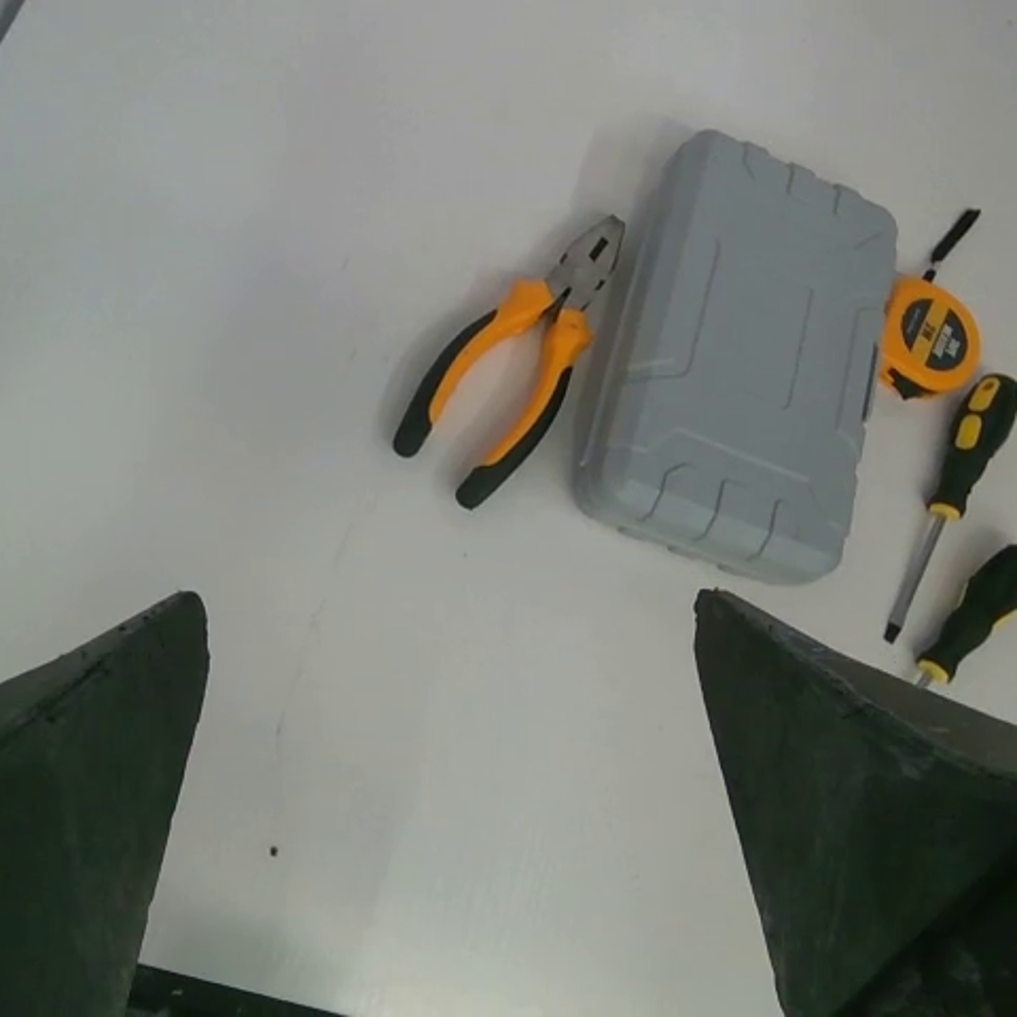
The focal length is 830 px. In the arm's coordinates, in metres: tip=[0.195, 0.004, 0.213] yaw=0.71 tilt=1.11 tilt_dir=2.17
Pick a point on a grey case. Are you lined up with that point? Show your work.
Grey case: at (736, 380)
Going straight down, the gripper lands at: (357, 662)
Error right in the picture: about 0.159 m
Error up in the picture: about 0.119 m
Picture right, in the arm's axes = (cos(yaw), sin(yaw)) = (cos(0.71), sin(0.71)) = (0.758, 0.652)
Picture up, in the arm's axes = (-sin(yaw), cos(yaw)) = (-0.652, 0.758)
Move = error right * picture right + error up * picture up = 0.159 * (0.758, 0.652) + 0.119 * (-0.652, 0.758) = (0.043, 0.194) m
Target = tip + move = (0.195, 0.004) + (0.043, 0.194) = (0.238, 0.198) m
Length of the move = sqrt(0.043^2 + 0.194^2) = 0.199 m
Lined up (within 0.02 m)? 0.199 >= 0.02, so no
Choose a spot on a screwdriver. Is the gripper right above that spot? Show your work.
Screwdriver: at (979, 429)
Going straight down, the gripper lands at: (357, 662)
Error right in the picture: about 0.313 m
Error up in the picture: about 0.115 m
Picture right, in the arm's axes = (cos(yaw), sin(yaw)) = (cos(0.71), sin(0.71)) = (0.758, 0.652)
Picture up, in the arm's axes = (-sin(yaw), cos(yaw)) = (-0.652, 0.758)
Move = error right * picture right + error up * picture up = 0.313 * (0.758, 0.652) + 0.115 * (-0.652, 0.758) = (0.162, 0.291) m
Target = tip + move = (0.195, 0.004) + (0.162, 0.291) = (0.357, 0.295) m
Length of the move = sqrt(0.162^2 + 0.291^2) = 0.333 m
Lined up (within 0.02 m)? 0.333 >= 0.02, so no
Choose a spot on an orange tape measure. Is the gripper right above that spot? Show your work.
Orange tape measure: at (933, 340)
Going straight down, the gripper lands at: (357, 662)
Error right in the picture: about 0.293 m
Error up in the picture: about 0.163 m
Picture right, in the arm's axes = (cos(yaw), sin(yaw)) = (cos(0.71), sin(0.71)) = (0.758, 0.652)
Picture up, in the arm's axes = (-sin(yaw), cos(yaw)) = (-0.652, 0.758)
Move = error right * picture right + error up * picture up = 0.293 * (0.758, 0.652) + 0.163 * (-0.652, 0.758) = (0.116, 0.315) m
Target = tip + move = (0.195, 0.004) + (0.116, 0.315) = (0.311, 0.319) m
Length of the move = sqrt(0.116^2 + 0.315^2) = 0.336 m
Lined up (within 0.02 m)? 0.336 >= 0.02, so no
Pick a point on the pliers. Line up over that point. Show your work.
Pliers: at (556, 297)
Going straight down, the gripper lands at: (357, 662)
Error right in the picture: about 0.089 m
Error up in the picture: about 0.168 m
Picture right, in the arm's axes = (cos(yaw), sin(yaw)) = (cos(0.71), sin(0.71)) = (0.758, 0.652)
Picture up, in the arm's axes = (-sin(yaw), cos(yaw)) = (-0.652, 0.758)
Move = error right * picture right + error up * picture up = 0.089 * (0.758, 0.652) + 0.168 * (-0.652, 0.758) = (-0.042, 0.185) m
Target = tip + move = (0.195, 0.004) + (-0.042, 0.185) = (0.153, 0.189) m
Length of the move = sqrt((-0.042)^2 + 0.185^2) = 0.190 m
Lined up before moving (within 0.02 m)? 0.190 >= 0.02, so no
